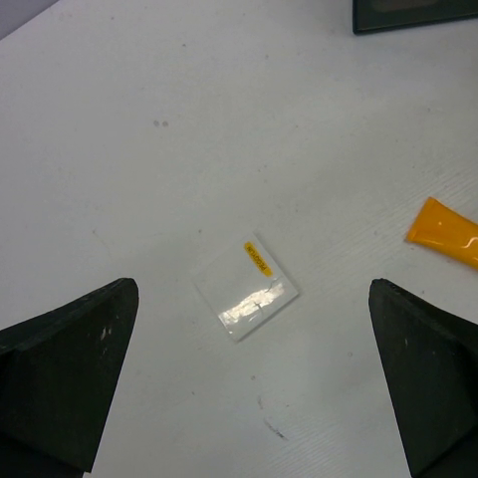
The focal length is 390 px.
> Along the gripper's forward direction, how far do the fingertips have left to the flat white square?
110 mm
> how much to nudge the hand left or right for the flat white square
left by 15 mm
